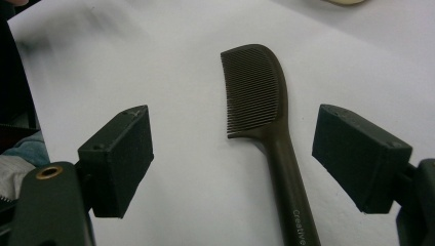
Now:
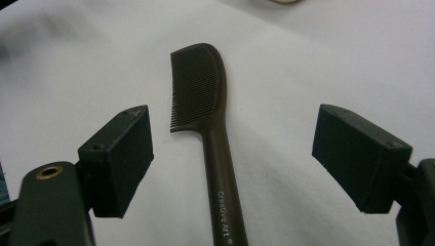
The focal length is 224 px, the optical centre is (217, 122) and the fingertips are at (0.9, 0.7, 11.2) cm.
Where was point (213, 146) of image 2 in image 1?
[281, 158]
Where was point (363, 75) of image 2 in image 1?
out of view
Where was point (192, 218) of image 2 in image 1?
[255, 233]
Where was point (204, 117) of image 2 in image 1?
[265, 125]
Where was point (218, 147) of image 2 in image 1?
[286, 159]
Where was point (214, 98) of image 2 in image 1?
[276, 105]
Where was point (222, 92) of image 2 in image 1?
[283, 99]
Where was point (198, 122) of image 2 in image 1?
[259, 130]
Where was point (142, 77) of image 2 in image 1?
[190, 76]
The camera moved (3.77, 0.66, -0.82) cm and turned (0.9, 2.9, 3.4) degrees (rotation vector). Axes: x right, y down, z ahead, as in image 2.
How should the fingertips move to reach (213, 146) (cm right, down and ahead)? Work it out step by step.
Same point in image 1: (281, 158)
Lens distortion: small
Without the rotation = (281, 158) rotated by (-0.9, -2.9, -3.4) degrees = (271, 158)
Disparity in x = 271 − 213 = 58 px
Pixels from centre = 271 − 217 = 54 px
Depth = (focal length × move right − pixels from centre × move ahead) / disparity = (224 × 3.77 − 54 × (-0.82)) / 58 = (844.48 − (-44.28)) / 58 = 888.76 / 58 = 15.3 cm
Right of the camera = (x − centre x) × depth / focal length = (213 − 217) × 15.3 / 224 = -0.3 cm
Down from the camera = (y − centre y) × depth / focal length = (146 − 122) × 15.3 / 224 = 1.6 cm
Offset = (right, down, depth) − fingertips = (-0.3, 1.6, 15.3) − (0.9, 0.7, 11.2) = (-1.2, 0.9, 4.1) cm
Between the fingers? no
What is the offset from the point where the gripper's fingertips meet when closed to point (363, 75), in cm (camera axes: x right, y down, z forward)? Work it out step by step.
Same point in image 1: out of view, so can't triangulate
Depth by eye ≈ 17.3 cm
Right of the camera ≈ 11.5 cm
Down from the camera ≈ -3.7 cm
Offset = (right, down, depth) − fingertips = (11.5, -3.7, 17.3) − (0.9, 0.7, 11.2) = (10.6, -4.4, 6.1) cm
Between the fingers? no
